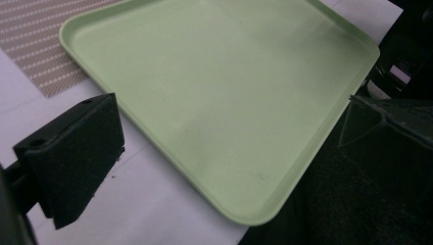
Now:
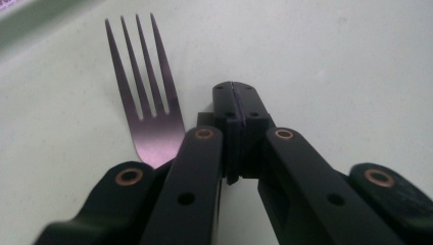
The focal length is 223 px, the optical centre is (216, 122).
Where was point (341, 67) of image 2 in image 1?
[243, 36]
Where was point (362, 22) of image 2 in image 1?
[251, 23]
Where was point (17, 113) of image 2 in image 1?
[112, 34]
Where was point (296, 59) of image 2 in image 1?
[222, 31]
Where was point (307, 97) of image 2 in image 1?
[228, 43]
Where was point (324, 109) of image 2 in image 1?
[236, 48]
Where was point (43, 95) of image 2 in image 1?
[121, 30]
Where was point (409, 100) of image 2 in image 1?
[277, 50]
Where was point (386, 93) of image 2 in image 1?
[266, 46]
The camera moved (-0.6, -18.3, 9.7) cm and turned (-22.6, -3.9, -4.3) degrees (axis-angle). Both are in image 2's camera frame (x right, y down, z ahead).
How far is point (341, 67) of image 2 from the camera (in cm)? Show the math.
In image 1: (243, 36)
Lens distortion: small
With the camera's turn undone = (243, 36) rotated by (22.6, 3.9, 4.3) degrees = (281, -89)
Parallax in y = -89 − 67 = -156 px
Pixels from centre = -89 − 122 = -211 px
Depth = (focal length × move down − pixels from centre × move ahead) / parallax = (223 × (-18.3) − (-211) × 9.7) / (-156) = (-4080.9 − (-2046.7)) / (-156) = -2034.2 / (-156) = 13.0 cm
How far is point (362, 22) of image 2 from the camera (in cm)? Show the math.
In image 1: (251, 23)
Lens distortion: small
With the camera's turn undone = (251, 23) rotated by (22.6, 3.9, 4.3) degrees = (295, -111)
Parallax in y = -111 − 22 = -133 px
Pixels from centre = -111 − 122 = -233 px
Depth = (focal length × move down − pixels from centre × move ahead) / parallax = (223 × (-18.3) − (-233) × 9.7) / (-133) = (-4080.9 − (-2260.1)) / (-133) = -1820.8 / (-133) = 13.7 cm
